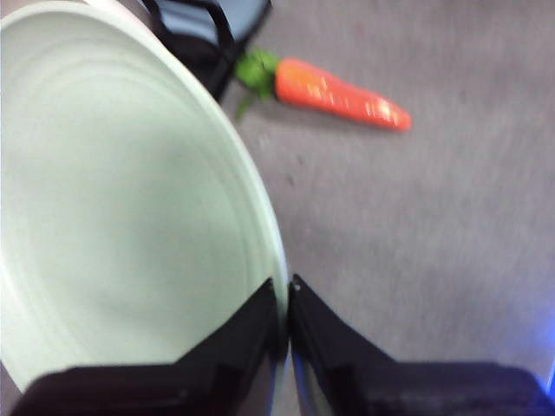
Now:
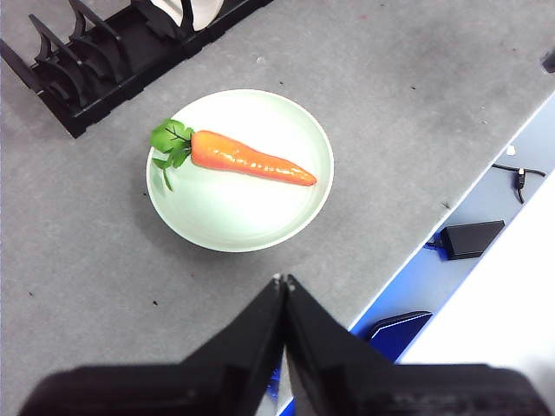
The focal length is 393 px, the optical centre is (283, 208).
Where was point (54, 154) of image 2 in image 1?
hidden
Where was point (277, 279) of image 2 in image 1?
on the gripper
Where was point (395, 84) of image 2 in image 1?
[437, 102]
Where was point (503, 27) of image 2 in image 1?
out of view
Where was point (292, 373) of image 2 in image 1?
on the gripper
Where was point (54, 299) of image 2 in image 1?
out of view
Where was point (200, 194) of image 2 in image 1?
hidden
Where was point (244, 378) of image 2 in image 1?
on the gripper
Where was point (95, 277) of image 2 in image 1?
out of view
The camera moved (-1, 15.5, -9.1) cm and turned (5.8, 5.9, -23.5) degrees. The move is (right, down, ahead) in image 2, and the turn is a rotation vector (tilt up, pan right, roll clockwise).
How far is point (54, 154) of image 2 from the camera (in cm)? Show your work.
Match in image 1: hidden, so can't triangulate
Estimated depth ≈ 46.5 cm
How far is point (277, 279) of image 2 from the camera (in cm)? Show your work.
Match in image 1: it moves with the camera, so can't triangulate
Estimated depth ≈ 12.7 cm
